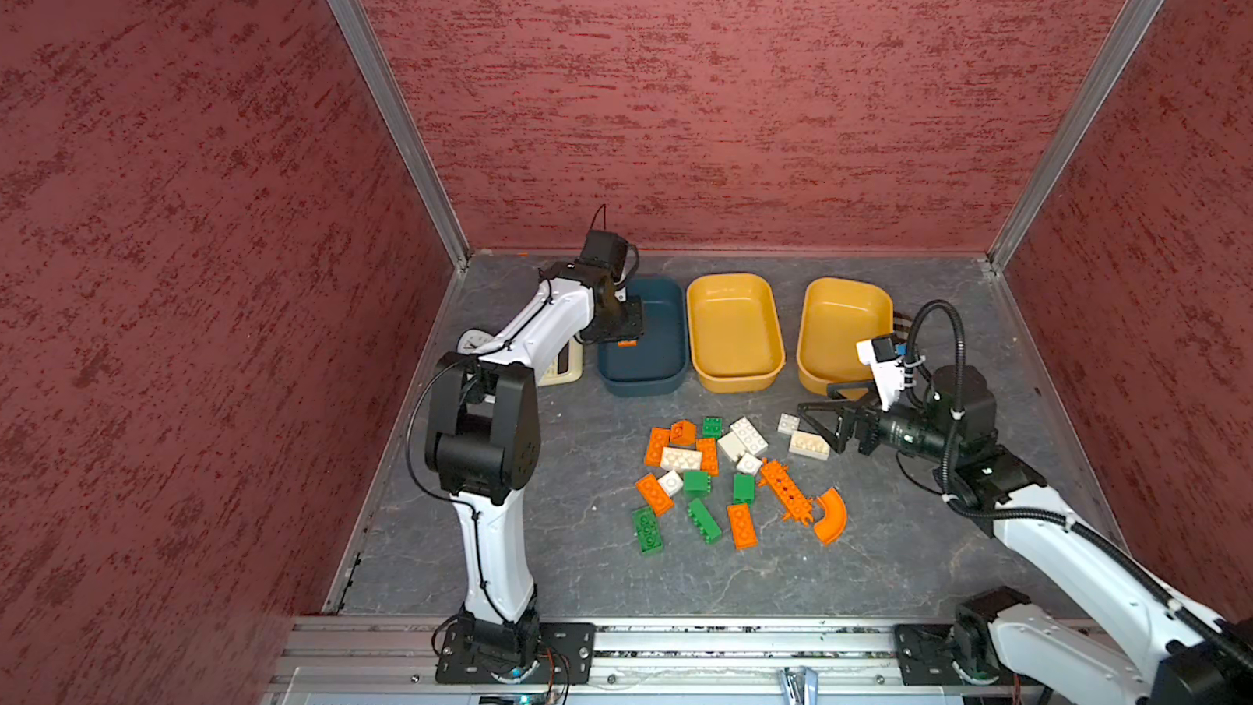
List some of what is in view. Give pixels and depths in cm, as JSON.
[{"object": "white lego block", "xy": [730, 442], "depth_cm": 94.4}, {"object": "aluminium front rail", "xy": [340, 651], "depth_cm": 76.3}, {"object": "green long lego brick", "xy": [705, 521], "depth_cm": 84.6}, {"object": "orange 2x4 lego", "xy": [743, 534], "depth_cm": 85.2}, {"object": "white 2x4 lego brick", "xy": [743, 436], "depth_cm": 94.8}, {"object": "orange long lego beam", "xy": [776, 477], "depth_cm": 90.4}]
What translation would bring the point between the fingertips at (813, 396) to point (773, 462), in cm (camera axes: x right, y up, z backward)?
-4.0, -12.7, -13.2
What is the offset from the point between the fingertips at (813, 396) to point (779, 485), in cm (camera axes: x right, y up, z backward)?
-3.4, -15.8, -10.8
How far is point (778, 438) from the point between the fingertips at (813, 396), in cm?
19.9
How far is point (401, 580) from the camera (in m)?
0.814
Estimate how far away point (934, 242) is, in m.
1.270
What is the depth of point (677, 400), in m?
1.013
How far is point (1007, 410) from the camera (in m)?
1.012
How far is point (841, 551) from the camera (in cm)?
84.9
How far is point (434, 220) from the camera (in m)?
1.180
